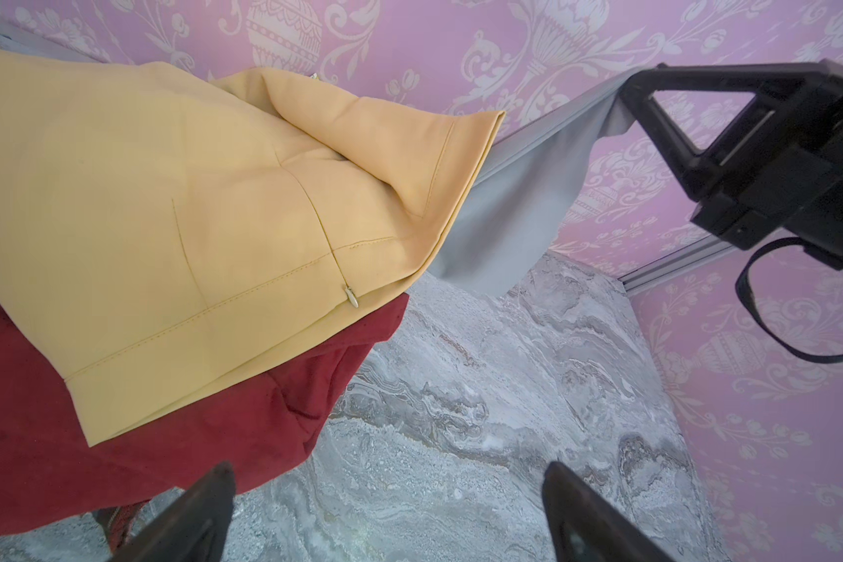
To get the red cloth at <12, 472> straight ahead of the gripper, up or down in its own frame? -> Down.
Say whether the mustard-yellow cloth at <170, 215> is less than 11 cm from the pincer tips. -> No.
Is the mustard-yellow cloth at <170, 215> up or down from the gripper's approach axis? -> Up.
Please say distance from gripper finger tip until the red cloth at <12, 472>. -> 21.5 cm.
